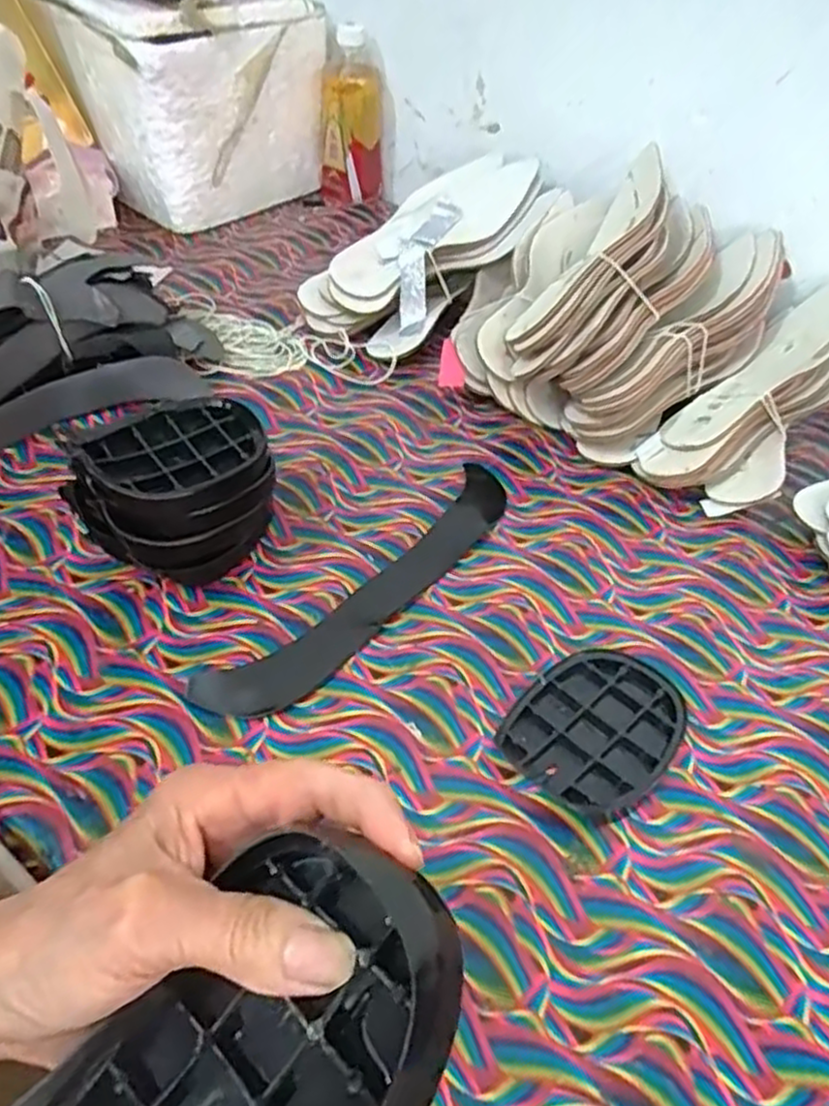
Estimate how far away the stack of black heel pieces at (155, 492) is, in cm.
48.1
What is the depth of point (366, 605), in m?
0.503
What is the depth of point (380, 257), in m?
0.703
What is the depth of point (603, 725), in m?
0.426
